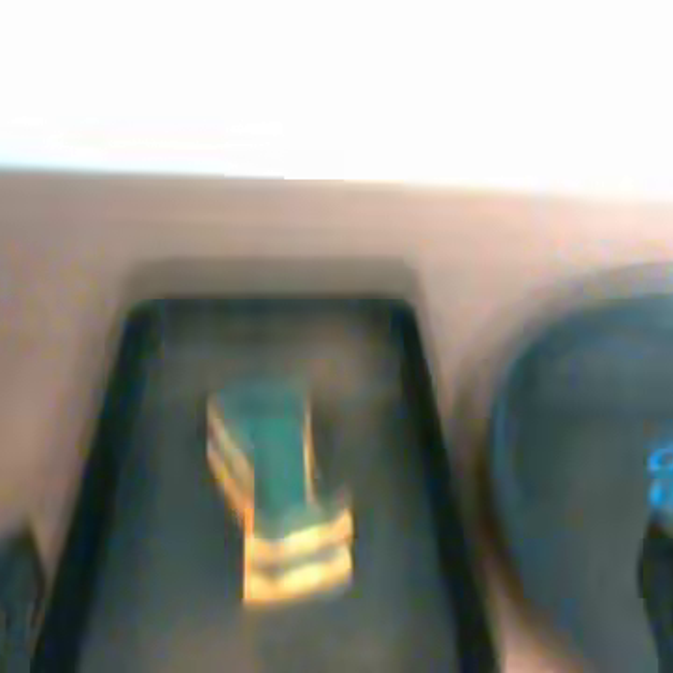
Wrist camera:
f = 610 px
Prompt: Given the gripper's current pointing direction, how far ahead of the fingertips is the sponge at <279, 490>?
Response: Roughly 165 millimetres.

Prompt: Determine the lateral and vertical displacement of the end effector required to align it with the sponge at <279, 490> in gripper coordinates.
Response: 32 millimetres left / 127 millimetres down.

